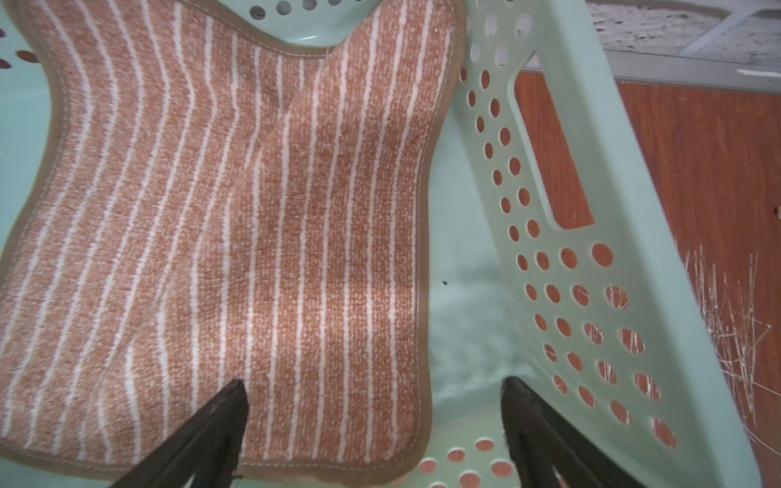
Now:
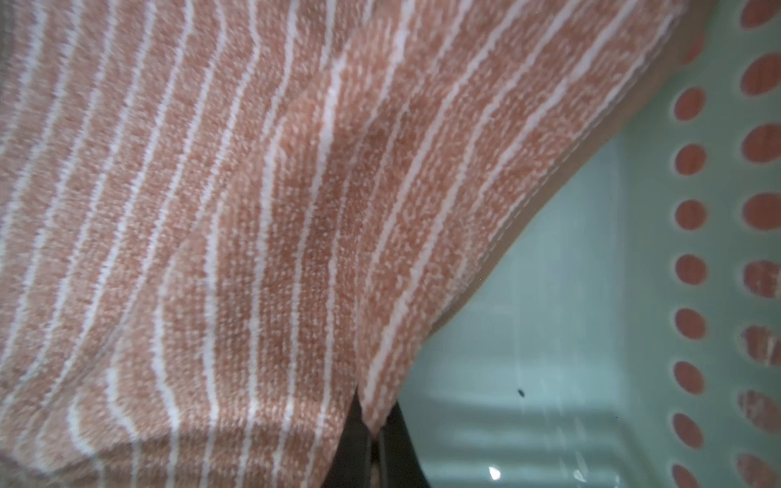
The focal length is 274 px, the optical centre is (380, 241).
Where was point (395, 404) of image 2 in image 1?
moved
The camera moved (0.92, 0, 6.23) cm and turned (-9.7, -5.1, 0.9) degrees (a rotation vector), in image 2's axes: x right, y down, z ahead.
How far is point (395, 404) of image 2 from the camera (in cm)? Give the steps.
In image 1: it moved, so can't triangulate
Estimated depth ~ 8.2 cm
